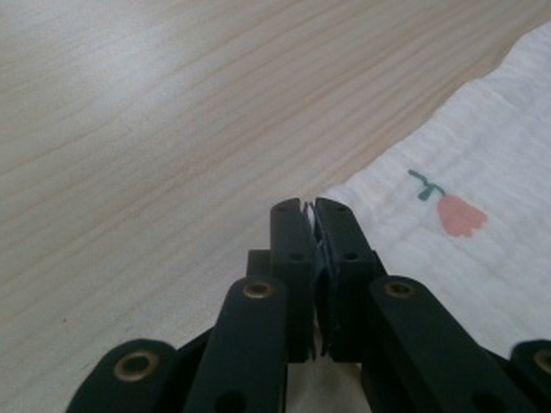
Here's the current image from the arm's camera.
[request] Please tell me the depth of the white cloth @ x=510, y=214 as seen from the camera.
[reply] I'd say 12.8 centimeters.
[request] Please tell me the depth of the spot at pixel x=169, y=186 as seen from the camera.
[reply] I'd say 12.6 centimeters.
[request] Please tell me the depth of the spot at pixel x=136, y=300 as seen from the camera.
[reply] I'd say 10.7 centimeters.
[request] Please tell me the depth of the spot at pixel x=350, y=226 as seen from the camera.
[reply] I'd say 8.8 centimeters.
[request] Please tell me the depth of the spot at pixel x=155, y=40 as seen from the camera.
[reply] I'd say 16.3 centimeters.
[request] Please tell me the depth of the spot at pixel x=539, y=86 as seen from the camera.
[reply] I'd say 16.1 centimeters.
